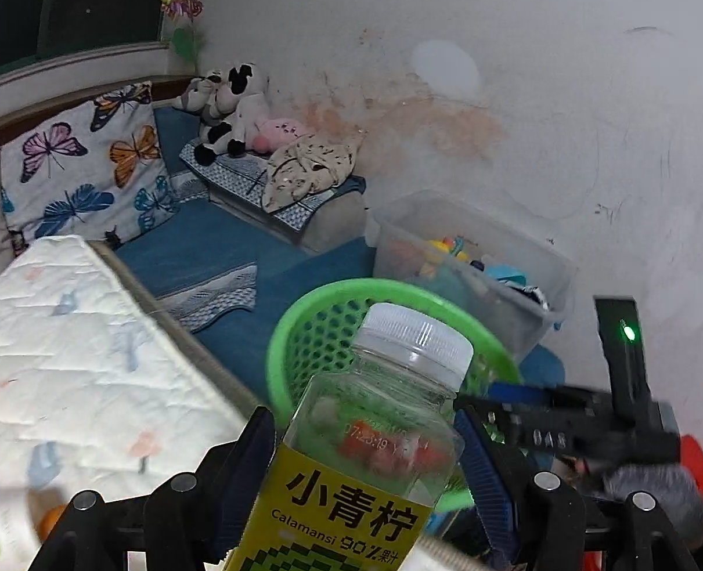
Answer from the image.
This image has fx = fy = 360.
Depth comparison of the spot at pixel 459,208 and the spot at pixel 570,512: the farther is the spot at pixel 459,208.
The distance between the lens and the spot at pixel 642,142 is 22.5 inches.
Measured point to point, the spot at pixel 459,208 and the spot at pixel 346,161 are 14.2 inches apart.
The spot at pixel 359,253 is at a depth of 42.5 inches.
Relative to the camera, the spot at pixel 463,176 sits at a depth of 35.5 inches.
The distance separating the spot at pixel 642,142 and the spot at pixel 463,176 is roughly 19.3 inches.
